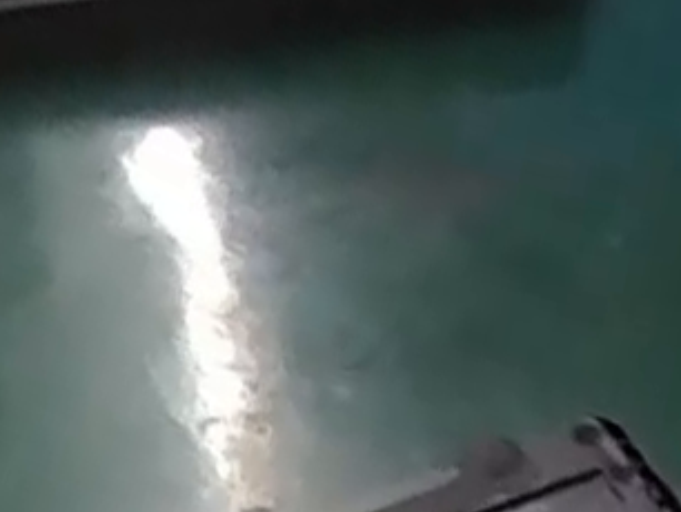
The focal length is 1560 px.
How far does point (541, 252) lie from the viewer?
32.4 cm

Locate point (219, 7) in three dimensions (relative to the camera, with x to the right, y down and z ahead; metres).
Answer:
(-0.033, -0.068, 0.437)

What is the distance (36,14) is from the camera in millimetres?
446

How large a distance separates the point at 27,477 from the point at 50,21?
0.609 ft

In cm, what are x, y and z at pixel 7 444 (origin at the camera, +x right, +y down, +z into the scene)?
(-6.3, 3.6, 30.3)

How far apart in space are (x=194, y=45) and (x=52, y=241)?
81mm

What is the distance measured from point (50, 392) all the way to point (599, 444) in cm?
13.0

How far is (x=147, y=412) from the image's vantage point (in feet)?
0.99

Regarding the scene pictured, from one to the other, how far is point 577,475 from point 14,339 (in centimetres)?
15.4

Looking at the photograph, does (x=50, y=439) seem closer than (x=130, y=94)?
Yes

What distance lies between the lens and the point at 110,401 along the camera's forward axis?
31.0 cm

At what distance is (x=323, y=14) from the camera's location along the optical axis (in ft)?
1.41

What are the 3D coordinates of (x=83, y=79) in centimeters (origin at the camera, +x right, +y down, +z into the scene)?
(-6.9, -4.8, 43.1)

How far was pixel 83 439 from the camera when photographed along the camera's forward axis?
30.1 centimetres

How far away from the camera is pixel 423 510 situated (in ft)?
0.73

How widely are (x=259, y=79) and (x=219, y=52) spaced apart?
0.048 feet

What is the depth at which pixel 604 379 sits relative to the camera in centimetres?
29.3

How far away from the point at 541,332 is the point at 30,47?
19.9 cm

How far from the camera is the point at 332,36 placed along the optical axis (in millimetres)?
424
